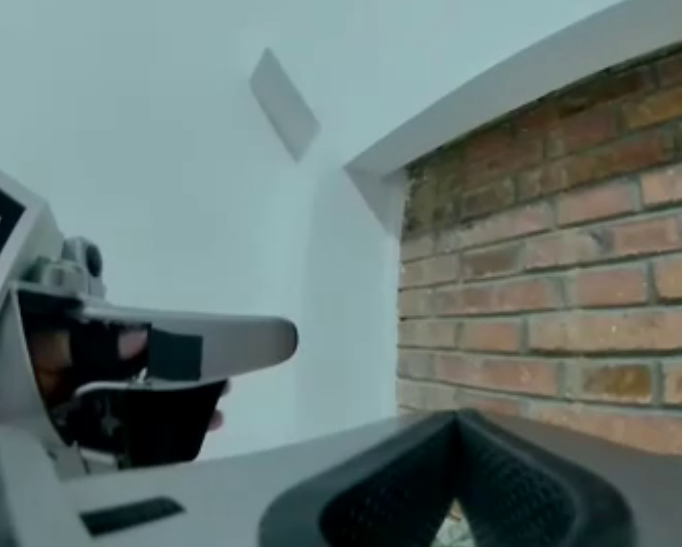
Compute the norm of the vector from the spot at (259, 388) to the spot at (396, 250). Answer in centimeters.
38.4 centimeters
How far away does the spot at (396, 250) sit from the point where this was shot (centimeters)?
66.0 centimeters
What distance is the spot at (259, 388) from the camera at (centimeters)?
58.9 centimeters
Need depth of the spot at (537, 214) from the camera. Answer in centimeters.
37.3 centimeters
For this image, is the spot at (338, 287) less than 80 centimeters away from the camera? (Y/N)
Y
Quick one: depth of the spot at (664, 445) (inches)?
7.2 inches
